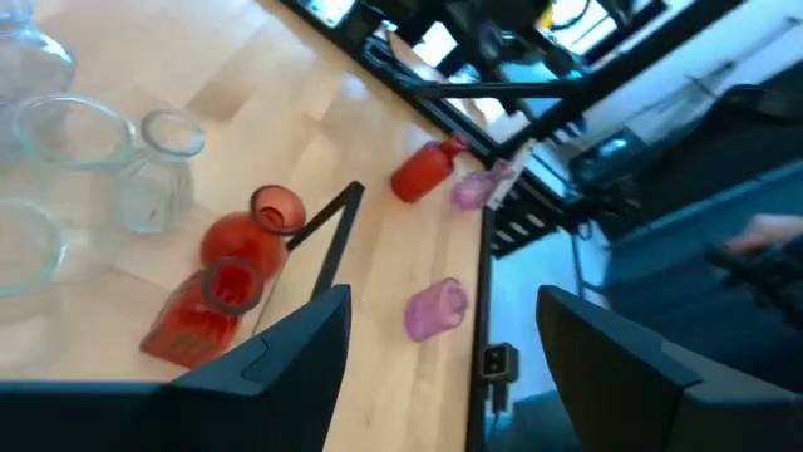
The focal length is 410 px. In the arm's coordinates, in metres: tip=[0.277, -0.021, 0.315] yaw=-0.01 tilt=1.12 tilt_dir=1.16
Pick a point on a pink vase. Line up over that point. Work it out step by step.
Pink vase: at (439, 303)
Spot straight below the gripper: (157, 444)
Offset right in the image ≈ 0.236 m
Offset up in the image ≈ 0.163 m
Image right, in the arm's axes = (cos(yaw), sin(yaw)) = (cos(-0.01), sin(-0.01)) = (1.000, -0.010)
Image up, in the arm's axes = (-sin(yaw), cos(yaw)) = (0.010, 1.000)
Move = offset right * image right + offset up * image up = 0.236 * (1.000, -0.010) + 0.163 * (0.010, 1.000) = (0.238, 0.161) m
New position = tip + move = (0.277, -0.021) + (0.238, 0.161) = (0.515, 0.140) m
Length of the move = sqrt(0.238^2 + 0.161^2) = 0.287 m
Lined up already (within 0.02 m)? 0.287 >= 0.02, so no
